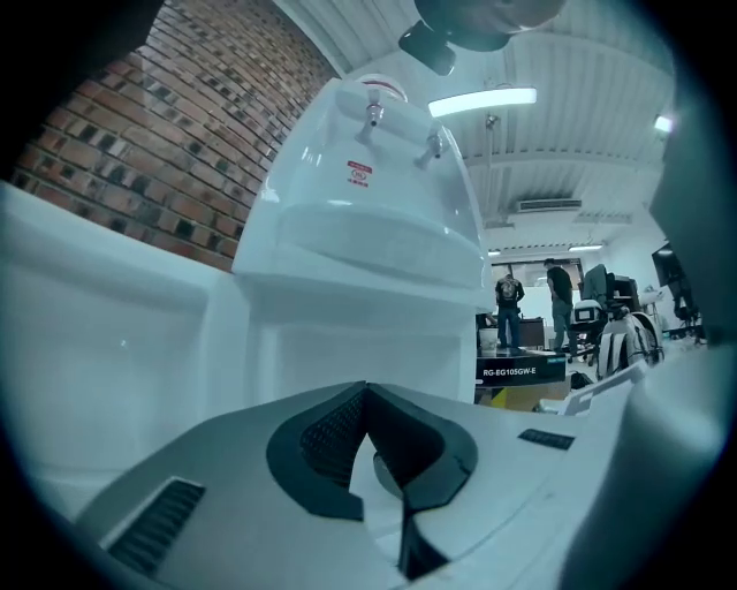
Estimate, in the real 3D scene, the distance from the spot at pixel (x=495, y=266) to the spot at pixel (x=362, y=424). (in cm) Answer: Somewhere around 602.5 centimetres.
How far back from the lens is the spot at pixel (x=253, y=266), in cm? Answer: I'd say 10.6 centimetres.
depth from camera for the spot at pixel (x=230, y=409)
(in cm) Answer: The camera is 9.2 centimetres from the spot at pixel (x=230, y=409).
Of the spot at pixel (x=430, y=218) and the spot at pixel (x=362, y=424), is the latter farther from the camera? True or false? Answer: false
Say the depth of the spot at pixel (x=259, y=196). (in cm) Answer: That's 11.5 centimetres.
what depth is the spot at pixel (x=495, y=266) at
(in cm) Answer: Depth: 461.6 centimetres.
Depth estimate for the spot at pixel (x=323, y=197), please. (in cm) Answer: 17.1 centimetres, roughly.
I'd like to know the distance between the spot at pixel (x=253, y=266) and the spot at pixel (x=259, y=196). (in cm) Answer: Just about 6.0 centimetres.
